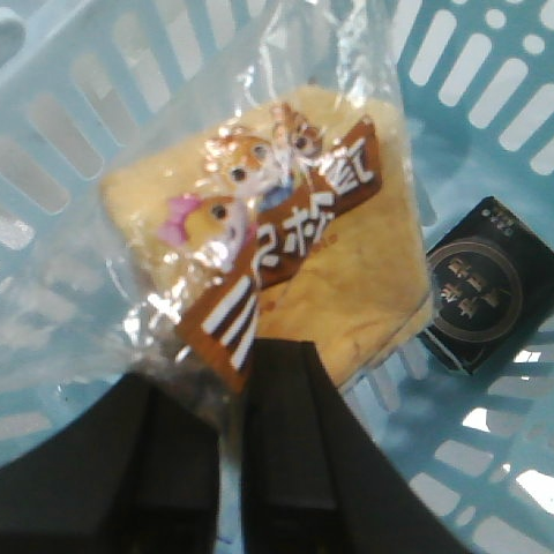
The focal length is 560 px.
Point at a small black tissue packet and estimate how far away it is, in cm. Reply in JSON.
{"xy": [494, 271], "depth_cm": 27.1}
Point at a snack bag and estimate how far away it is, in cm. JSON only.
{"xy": [253, 216], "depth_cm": 10.8}
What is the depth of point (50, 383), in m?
0.293
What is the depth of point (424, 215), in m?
0.308
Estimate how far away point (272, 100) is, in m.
0.129
